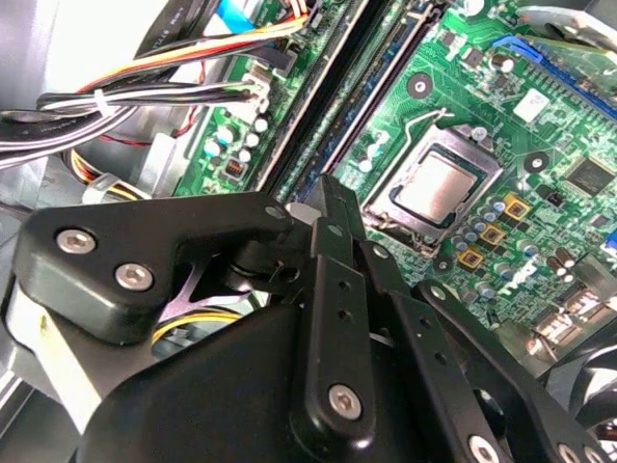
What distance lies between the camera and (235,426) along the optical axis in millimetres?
61

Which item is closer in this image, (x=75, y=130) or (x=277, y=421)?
(x=277, y=421)

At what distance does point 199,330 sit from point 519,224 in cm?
21.8

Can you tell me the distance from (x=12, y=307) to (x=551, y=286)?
272 millimetres

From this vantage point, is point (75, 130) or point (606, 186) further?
point (606, 186)

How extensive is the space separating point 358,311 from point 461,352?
39 mm

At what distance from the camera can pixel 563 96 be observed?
0.196 metres

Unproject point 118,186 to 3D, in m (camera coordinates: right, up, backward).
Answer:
(-0.096, 0.023, -0.205)

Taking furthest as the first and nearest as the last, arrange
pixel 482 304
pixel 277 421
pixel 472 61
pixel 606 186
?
pixel 482 304 > pixel 606 186 > pixel 472 61 > pixel 277 421

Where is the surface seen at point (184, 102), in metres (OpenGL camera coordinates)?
(-0.046, 0.048, -0.152)

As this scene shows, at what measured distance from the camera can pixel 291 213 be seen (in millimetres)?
137

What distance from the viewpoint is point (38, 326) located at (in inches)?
2.86

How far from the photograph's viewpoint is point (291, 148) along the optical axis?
0.203m

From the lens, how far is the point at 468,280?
0.253m

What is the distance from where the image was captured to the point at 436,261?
24.5 cm

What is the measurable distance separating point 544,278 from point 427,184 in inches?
4.12

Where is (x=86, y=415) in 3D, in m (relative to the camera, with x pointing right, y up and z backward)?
(-0.036, -0.030, -0.065)

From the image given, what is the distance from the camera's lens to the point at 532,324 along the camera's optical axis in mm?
267

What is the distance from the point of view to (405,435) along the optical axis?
0.243ft

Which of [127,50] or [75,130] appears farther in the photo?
[127,50]

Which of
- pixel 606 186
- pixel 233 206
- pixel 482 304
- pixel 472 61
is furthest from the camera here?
pixel 482 304

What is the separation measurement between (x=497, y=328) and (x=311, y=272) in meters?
0.216

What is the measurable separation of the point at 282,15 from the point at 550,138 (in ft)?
0.472
